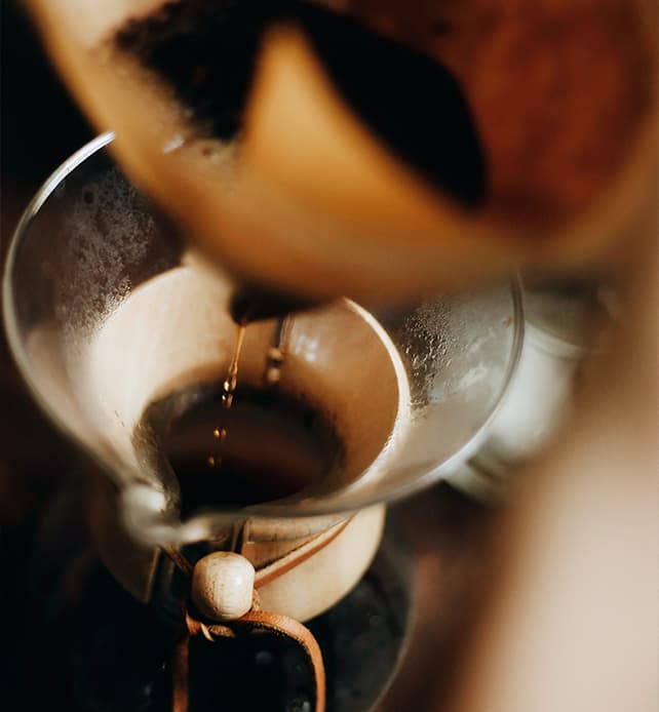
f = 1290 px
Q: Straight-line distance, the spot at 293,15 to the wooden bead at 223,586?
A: 15.3 cm.
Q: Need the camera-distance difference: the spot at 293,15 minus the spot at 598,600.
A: -13.3 cm.
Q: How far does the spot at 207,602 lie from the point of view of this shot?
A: 35.5 cm.
